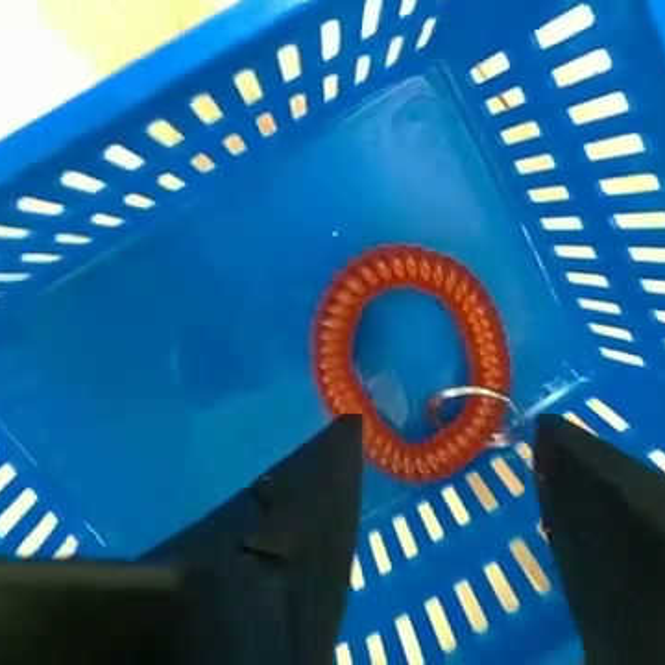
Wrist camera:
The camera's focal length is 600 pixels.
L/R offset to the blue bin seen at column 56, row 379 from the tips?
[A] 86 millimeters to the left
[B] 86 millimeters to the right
[A] 86 millimeters to the left
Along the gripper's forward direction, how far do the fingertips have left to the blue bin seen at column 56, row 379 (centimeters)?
2.6 centimeters
